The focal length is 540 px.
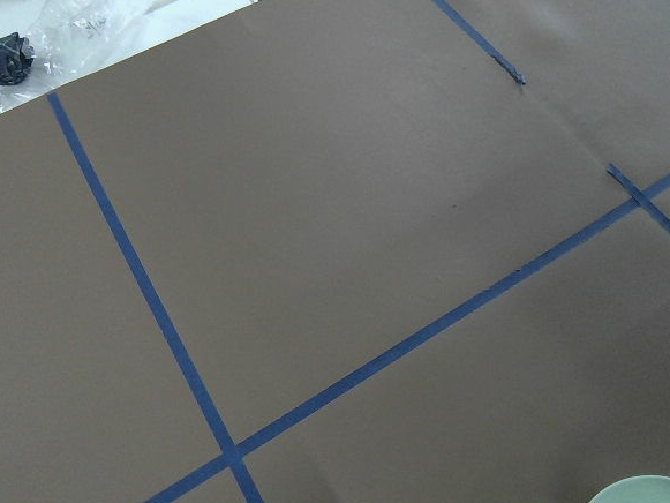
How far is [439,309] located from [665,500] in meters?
0.195

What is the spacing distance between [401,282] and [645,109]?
0.297 meters

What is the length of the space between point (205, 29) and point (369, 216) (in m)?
0.276

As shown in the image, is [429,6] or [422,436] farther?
[429,6]

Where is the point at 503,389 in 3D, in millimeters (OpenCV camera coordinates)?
(124, 102, 395)

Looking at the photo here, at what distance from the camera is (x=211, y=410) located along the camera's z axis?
38.9 cm

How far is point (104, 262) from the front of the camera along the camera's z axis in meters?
0.442

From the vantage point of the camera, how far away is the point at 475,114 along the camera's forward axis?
50.8 cm

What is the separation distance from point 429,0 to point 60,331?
483 millimetres

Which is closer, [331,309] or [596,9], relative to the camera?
[331,309]

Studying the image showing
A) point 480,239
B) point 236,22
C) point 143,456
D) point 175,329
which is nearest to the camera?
point 143,456

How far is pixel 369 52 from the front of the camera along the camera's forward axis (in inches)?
21.39

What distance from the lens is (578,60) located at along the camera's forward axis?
53.8cm

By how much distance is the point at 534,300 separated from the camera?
42.6 cm

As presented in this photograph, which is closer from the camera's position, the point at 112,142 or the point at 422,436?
the point at 422,436

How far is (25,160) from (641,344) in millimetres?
544

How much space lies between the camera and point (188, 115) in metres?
0.509

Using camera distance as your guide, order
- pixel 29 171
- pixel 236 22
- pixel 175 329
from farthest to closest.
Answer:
pixel 236 22 > pixel 29 171 > pixel 175 329

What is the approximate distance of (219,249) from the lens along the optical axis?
17.58 inches

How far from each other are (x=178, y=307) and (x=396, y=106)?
272 mm

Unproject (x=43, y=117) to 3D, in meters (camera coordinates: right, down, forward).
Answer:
(-0.278, -0.128, 0.509)

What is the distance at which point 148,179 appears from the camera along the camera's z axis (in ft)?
1.566

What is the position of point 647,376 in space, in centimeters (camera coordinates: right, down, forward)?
(23.2, 9.3, 39.9)
